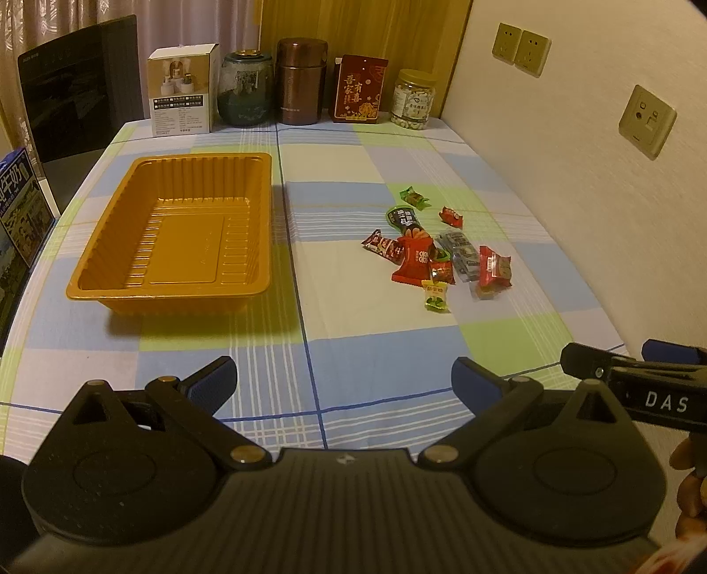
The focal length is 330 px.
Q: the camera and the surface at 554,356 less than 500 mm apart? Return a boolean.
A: true
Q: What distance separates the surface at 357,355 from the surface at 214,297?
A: 150 mm
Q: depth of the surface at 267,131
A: 644 mm
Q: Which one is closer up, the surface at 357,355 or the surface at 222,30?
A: the surface at 357,355
